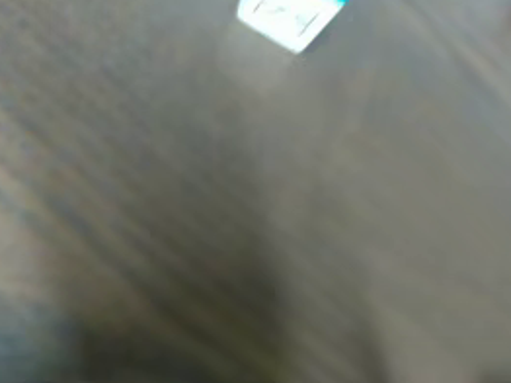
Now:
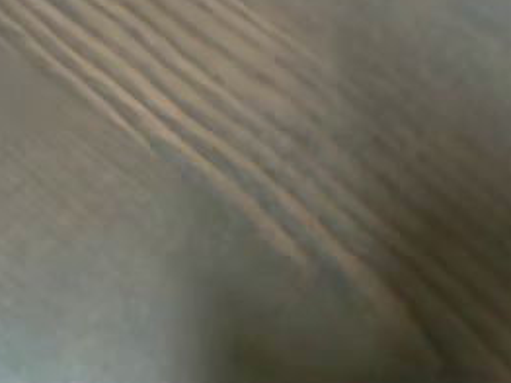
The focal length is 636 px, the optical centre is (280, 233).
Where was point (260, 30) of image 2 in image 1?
out of view
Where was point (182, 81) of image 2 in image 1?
out of view
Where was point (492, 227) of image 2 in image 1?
out of view
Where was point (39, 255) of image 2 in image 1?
out of view
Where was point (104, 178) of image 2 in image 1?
out of view
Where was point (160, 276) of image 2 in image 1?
out of view
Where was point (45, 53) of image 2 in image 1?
out of view
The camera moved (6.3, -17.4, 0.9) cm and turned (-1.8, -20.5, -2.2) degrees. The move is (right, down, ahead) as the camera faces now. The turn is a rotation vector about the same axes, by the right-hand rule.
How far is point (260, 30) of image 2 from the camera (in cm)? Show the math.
In image 1: out of view, so can't triangulate
Depth by eye ≈ 26.6 cm
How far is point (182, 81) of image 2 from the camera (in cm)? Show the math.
In image 1: out of view, so can't triangulate
Depth by eye ≈ 25.2 cm
